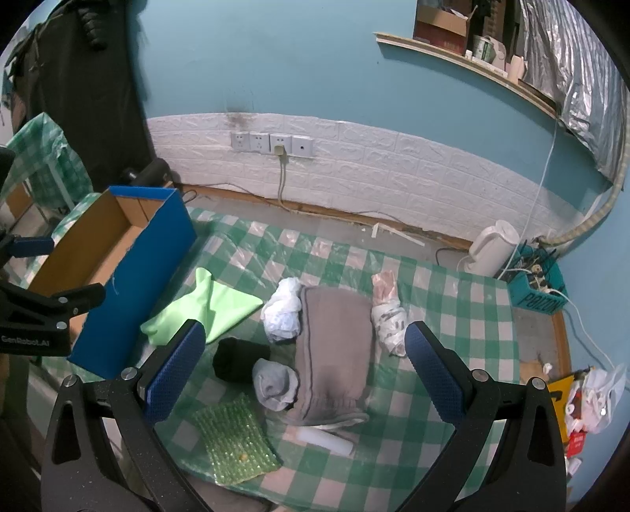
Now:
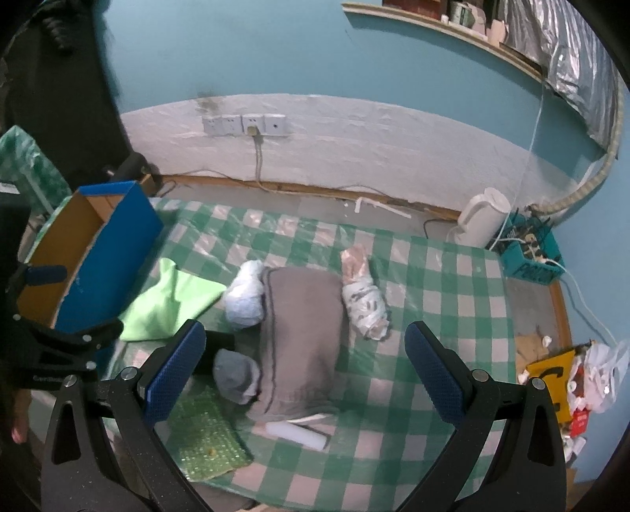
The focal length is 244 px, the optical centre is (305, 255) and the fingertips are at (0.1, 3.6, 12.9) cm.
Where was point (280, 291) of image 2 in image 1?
[315, 308]
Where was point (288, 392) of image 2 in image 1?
[320, 401]
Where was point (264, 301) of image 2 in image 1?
[301, 317]
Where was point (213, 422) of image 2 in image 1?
[246, 428]
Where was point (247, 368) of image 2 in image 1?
[286, 377]
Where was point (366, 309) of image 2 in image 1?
[394, 328]
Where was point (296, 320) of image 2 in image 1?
[330, 335]
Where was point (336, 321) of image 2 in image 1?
[367, 338]
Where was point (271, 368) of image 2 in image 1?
[308, 379]
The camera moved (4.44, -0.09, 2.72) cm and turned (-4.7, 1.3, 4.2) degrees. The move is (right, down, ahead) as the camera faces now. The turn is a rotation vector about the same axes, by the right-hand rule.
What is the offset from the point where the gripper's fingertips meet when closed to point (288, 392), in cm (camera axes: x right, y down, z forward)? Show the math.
Match in image 1: (320, 401)
Lens distortion: too large to triangulate
Depth ≈ 21.3 cm
Right of the camera ≈ -1.7 cm
Down from the camera ≈ 13.5 cm
Offset = (right, down, depth) - fingertips = (-1.7, 13.5, 21.3) - (0.1, 3.6, 12.9) = (-1.8, 9.9, 8.4) cm
Between the fingers? no
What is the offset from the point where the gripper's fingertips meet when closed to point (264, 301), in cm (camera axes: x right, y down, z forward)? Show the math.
Match in image 1: (301, 317)
Lens distortion: small
With the camera's turn undone = (301, 317) rotated by (4.7, -1.3, -4.2) degrees = (299, 296)
Parallax in x = 299 - 264 = 35 px
Pixels from centre = 299 - 305 = -6 px
Depth = (focal length * move right - pixels from centre * move ahead) / parallax = (244 * 4.44 - (-6) * 2.72) / 35 = (1083.36 - (-16.32)) / 35 = 1099.68 / 35 = 31.4 cm
Right of the camera ≈ -5.4 cm
Down from the camera ≈ 6.1 cm
Offset = (right, down, depth) - fingertips = (-5.4, 6.1, 31.4) - (0.1, 3.6, 12.9) = (-5.5, 2.5, 18.5) cm
Between the fingers? no
